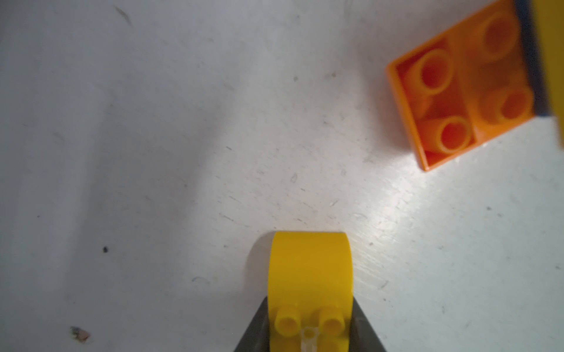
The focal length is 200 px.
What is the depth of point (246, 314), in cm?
9.8
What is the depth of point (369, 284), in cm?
9.1
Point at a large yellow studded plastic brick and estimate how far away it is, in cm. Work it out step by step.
Pixel: (324, 296)
Edge pixels: (268, 291), (352, 291)
Apparent size = 352 − 268 = 84 px
True size ≈ 3.2 cm
Depth = focal length × true size / apparent size = 200 × 3.2 / 84 = 7.6 cm
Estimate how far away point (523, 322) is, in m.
0.10
